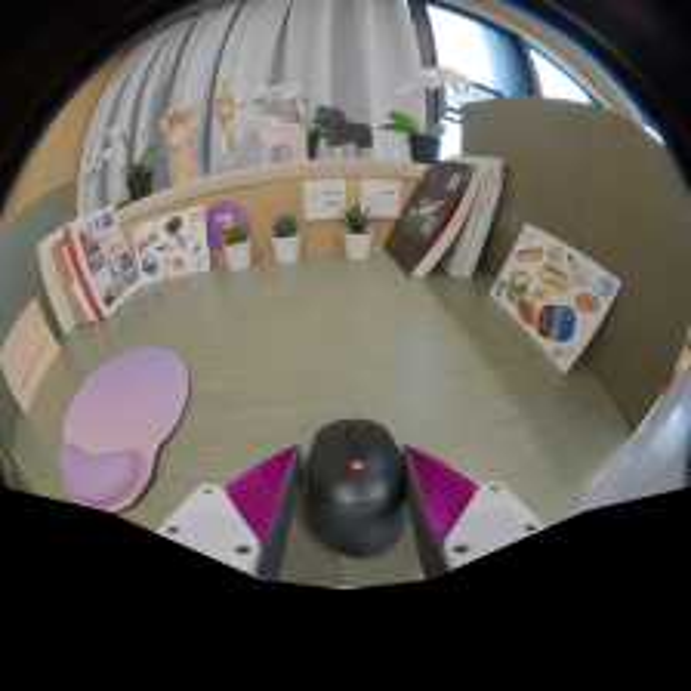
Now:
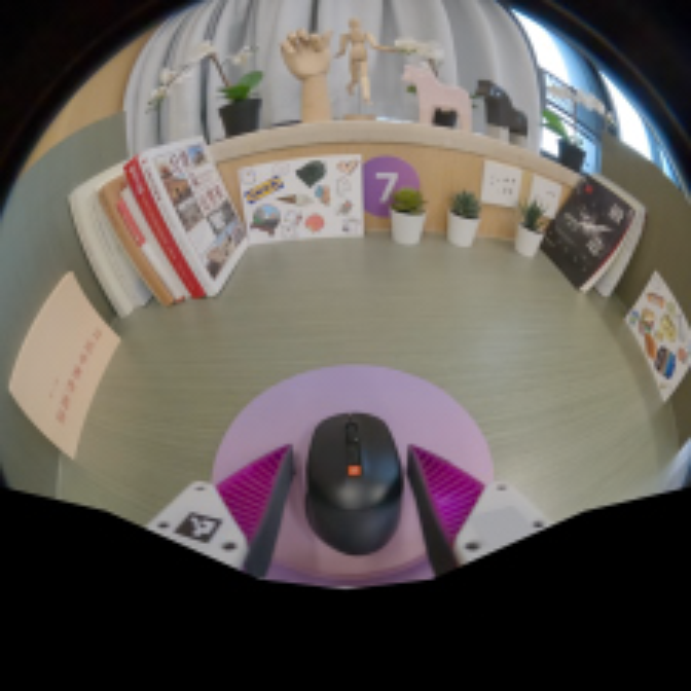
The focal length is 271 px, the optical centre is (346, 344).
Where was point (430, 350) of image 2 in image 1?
[194, 336]
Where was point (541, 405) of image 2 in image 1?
[262, 370]
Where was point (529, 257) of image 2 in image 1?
[362, 260]
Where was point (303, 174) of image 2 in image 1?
[169, 227]
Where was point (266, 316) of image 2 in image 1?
[124, 327]
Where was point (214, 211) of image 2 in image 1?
[114, 260]
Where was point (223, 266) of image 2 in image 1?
[116, 298]
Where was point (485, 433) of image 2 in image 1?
[195, 386]
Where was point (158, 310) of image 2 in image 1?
[81, 329]
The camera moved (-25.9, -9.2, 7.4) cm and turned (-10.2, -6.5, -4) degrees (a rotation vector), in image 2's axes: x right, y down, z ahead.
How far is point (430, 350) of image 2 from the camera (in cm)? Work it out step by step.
Same point in image 1: (194, 336)
Lens distortion: too large to triangulate
Estimated depth ≈ 27.5 cm
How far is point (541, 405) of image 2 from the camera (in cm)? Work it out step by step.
Same point in image 1: (262, 370)
Lens distortion: too large to triangulate
Estimated depth ≈ 21.8 cm
